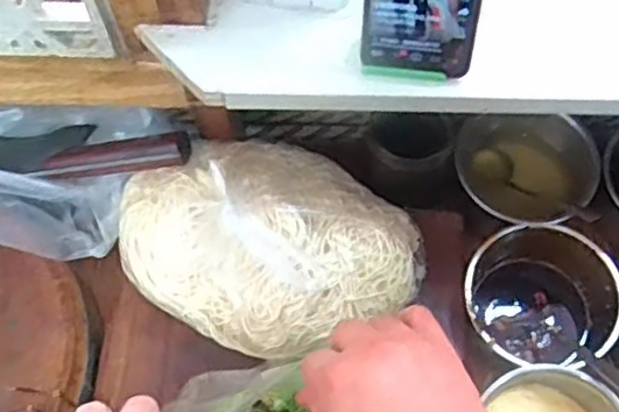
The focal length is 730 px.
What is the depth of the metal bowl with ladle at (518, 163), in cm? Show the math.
Edge pixels: (455, 168), (601, 168)
Real span ≈ 14.2 cm
Apparent span = 601 - 455 = 146 px
Distance = focal length × real span / apparent span = 730 × 14.2 / 146 = 71.0 cm
